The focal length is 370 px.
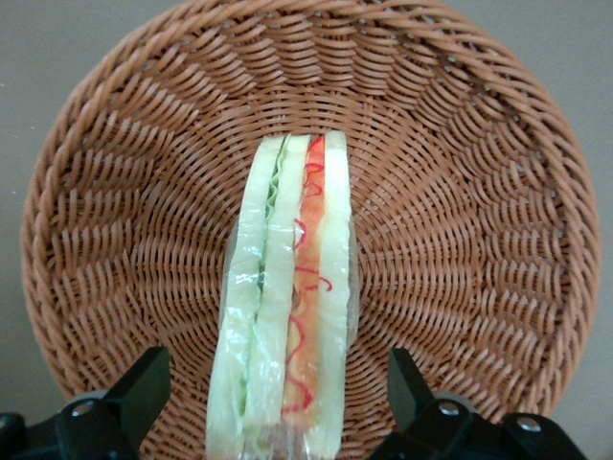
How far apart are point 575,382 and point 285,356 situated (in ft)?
0.779

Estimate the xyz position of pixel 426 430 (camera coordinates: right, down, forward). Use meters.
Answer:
(0.030, 0.050, 0.095)

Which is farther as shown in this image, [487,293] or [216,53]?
[487,293]

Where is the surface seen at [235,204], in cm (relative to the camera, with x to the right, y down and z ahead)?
(-4.4, -1.8, 22.0)

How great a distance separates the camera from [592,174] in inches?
9.09

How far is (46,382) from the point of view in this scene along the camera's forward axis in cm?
26.2

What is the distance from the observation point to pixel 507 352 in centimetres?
21.2

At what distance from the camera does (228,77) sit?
19.8cm

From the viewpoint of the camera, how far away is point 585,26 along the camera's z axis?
0.216m

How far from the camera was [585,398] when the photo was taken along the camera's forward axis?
0.259 m

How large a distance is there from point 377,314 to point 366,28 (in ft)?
0.521

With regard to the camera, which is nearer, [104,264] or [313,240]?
[313,240]

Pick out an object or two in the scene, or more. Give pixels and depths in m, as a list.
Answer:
- basket (460,192): 0.220 m
- sandwich (283,307): 0.143 m

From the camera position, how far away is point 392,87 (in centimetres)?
19.9

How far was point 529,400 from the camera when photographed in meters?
0.196

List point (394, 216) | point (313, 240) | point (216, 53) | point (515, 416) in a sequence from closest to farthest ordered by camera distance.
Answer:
point (515, 416) < point (313, 240) < point (216, 53) < point (394, 216)

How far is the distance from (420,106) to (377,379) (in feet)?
0.560

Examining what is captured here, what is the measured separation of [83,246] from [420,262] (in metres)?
0.194
